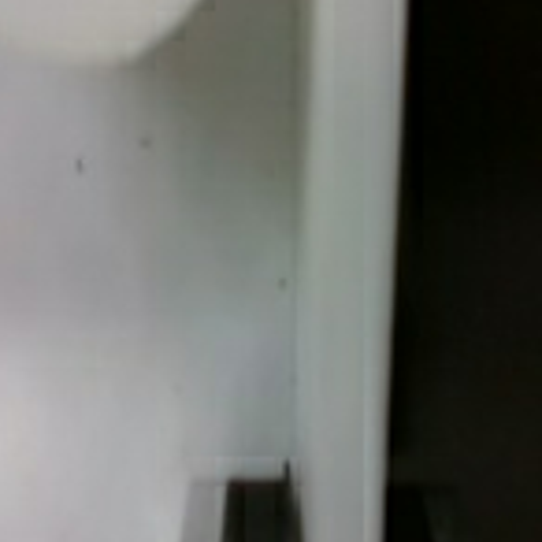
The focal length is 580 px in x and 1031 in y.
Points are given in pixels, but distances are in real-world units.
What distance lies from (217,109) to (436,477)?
0.165 ft

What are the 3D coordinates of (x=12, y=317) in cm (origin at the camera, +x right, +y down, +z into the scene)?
(-3.2, 0.3, 7.5)

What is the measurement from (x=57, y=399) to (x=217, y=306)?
0.022 metres

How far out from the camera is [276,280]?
0.245 ft

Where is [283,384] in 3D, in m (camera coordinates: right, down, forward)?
(0.002, 0.008, 0.078)

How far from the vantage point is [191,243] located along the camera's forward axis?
7.3 cm

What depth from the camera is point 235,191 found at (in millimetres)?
72

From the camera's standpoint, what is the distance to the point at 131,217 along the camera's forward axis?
2.84 inches

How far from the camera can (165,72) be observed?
6.8cm

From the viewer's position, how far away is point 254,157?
2.80 inches

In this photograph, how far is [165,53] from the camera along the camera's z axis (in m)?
0.068

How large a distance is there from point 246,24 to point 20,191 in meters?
0.030

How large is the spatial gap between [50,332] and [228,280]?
0.075ft

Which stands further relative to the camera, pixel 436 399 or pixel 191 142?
pixel 436 399

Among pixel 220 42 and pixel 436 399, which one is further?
pixel 436 399

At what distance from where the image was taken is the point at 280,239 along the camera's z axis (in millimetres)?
74

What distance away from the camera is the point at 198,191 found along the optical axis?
2.82 inches

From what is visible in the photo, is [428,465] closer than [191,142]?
No

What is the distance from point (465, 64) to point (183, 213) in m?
0.039

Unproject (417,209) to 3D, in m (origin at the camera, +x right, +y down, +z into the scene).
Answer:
(0.020, -0.005, 0.080)
